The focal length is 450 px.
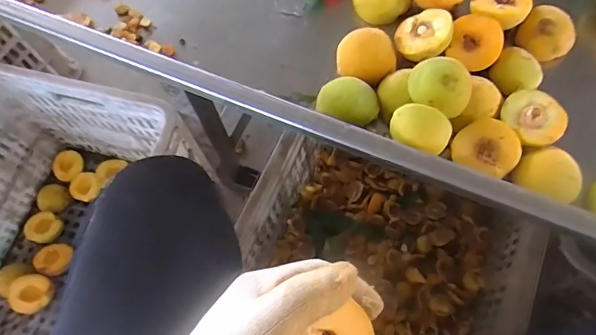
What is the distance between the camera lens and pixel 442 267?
683mm

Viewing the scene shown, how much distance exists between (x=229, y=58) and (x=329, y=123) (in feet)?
0.573

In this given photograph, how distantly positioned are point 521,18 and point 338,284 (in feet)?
1.252

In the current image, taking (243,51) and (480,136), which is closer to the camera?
(480,136)

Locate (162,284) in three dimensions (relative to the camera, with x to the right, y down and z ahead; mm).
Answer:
(-142, 123, 480)

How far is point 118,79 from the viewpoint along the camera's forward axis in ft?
3.349

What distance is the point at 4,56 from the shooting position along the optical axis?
86.8cm

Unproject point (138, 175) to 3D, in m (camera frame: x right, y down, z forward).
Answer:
(-0.161, 0.009, 0.467)

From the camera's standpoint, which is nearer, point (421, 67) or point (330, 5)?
point (421, 67)

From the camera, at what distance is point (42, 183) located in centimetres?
92.2

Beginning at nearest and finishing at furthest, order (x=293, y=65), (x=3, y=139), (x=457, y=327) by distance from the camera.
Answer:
(x=293, y=65) → (x=457, y=327) → (x=3, y=139)

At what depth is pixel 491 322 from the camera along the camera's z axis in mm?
593

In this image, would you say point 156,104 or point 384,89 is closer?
point 384,89

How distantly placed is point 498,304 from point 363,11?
0.419 meters

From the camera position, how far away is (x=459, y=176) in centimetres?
39.1

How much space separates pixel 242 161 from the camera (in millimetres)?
908

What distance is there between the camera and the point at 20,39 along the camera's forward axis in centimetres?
89.3

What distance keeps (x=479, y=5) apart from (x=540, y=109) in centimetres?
13.1

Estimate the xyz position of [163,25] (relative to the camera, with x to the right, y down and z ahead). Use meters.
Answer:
(-0.157, -0.168, 0.548)

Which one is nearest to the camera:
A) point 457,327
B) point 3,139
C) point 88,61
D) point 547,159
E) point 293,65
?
point 547,159

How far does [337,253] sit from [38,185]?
611mm

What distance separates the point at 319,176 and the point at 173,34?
0.348 metres

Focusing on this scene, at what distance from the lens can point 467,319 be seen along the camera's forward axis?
0.655 meters
